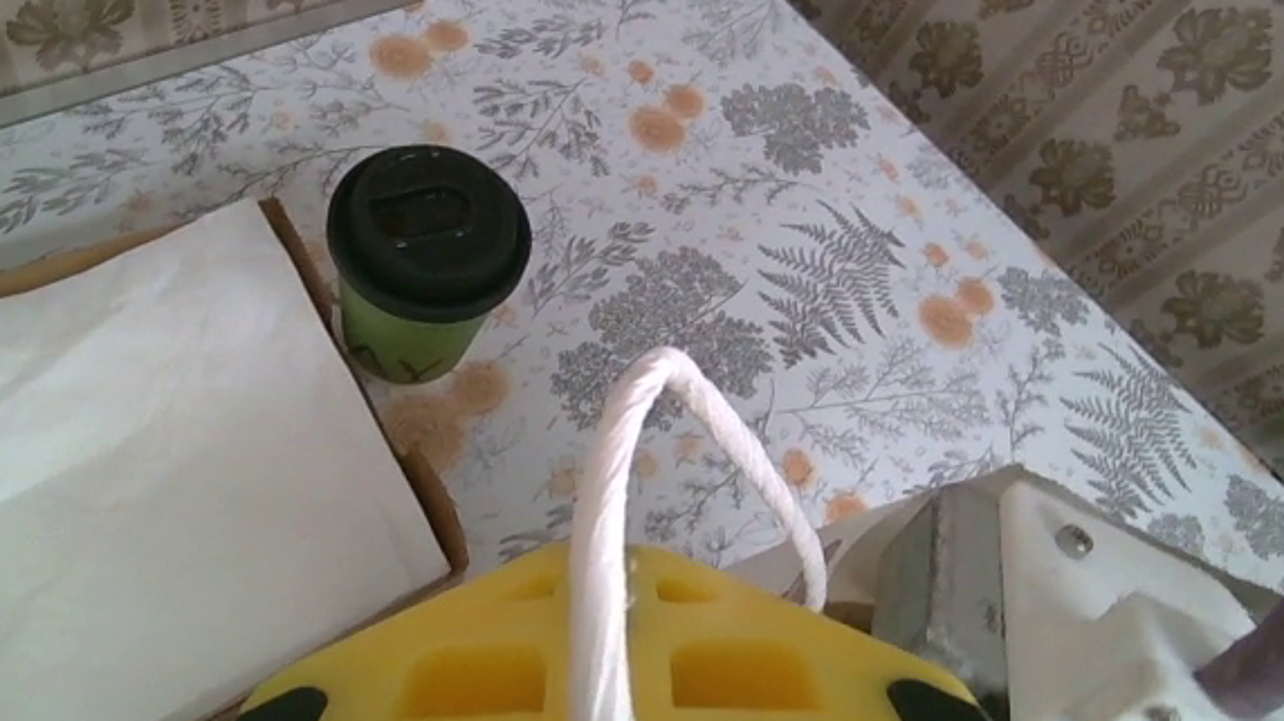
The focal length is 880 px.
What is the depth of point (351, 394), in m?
0.392
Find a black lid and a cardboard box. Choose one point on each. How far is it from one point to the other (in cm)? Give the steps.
Black lid: pixel (429, 232), depth ≈ 36.9 cm
Cardboard box: pixel (59, 266), depth ≈ 39.0 cm
Gap across the image ≈ 17.2 cm
Depth gap = 39.0 - 36.9 = 2.1 cm
Total distance = sqrt(gap across the image^2 + depth gap^2) = sqrt(17.2^2 + 2.1^2) = 17.3 cm
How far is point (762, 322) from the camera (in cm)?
55.2
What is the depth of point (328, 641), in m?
0.340
